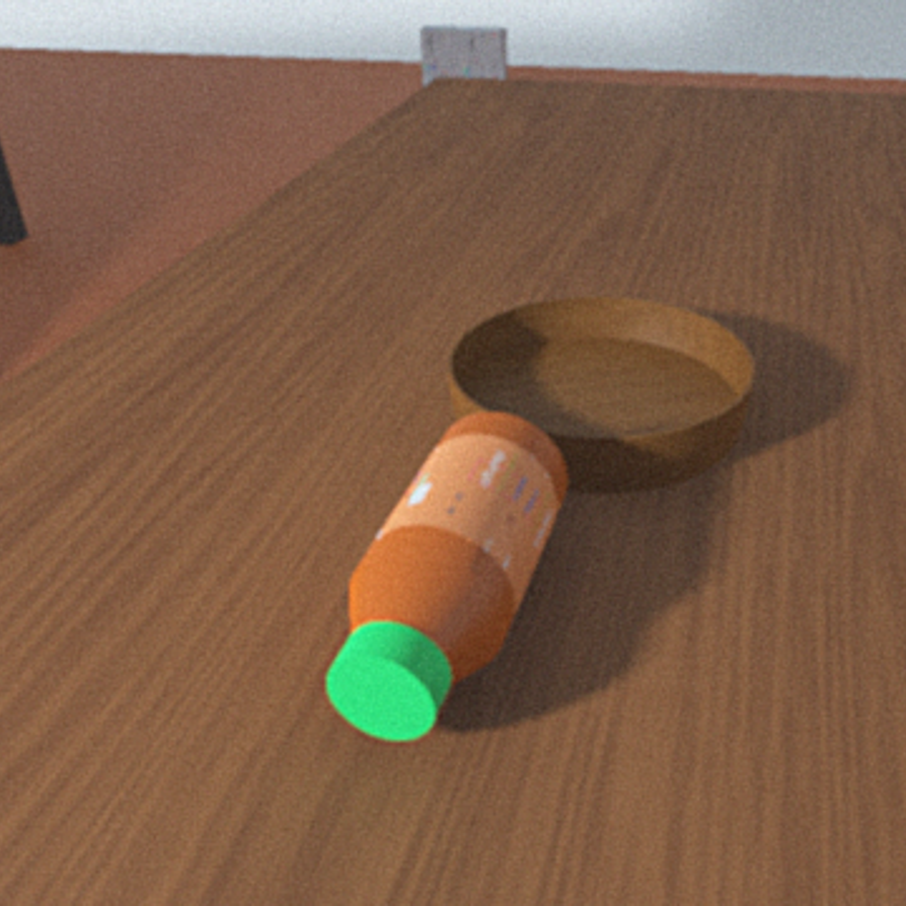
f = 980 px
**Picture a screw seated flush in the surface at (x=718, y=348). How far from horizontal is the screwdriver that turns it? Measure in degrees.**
5 degrees

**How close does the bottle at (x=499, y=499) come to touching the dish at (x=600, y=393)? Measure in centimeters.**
2.3 centimeters

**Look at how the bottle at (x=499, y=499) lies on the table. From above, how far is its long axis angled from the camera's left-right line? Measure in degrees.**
71 degrees

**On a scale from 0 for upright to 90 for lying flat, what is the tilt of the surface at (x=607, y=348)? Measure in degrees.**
88 degrees

